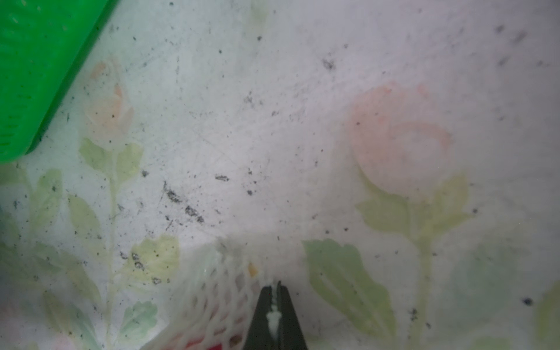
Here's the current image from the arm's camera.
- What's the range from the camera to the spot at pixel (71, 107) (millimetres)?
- around 128 millimetres
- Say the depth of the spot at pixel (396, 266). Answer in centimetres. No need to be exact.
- around 9 centimetres
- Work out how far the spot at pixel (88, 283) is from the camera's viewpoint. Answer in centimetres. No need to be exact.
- around 14 centimetres
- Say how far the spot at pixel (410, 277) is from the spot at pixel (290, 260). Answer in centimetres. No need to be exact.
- around 5 centimetres
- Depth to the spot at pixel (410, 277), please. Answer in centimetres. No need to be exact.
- around 9 centimetres
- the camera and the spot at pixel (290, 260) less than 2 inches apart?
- nope
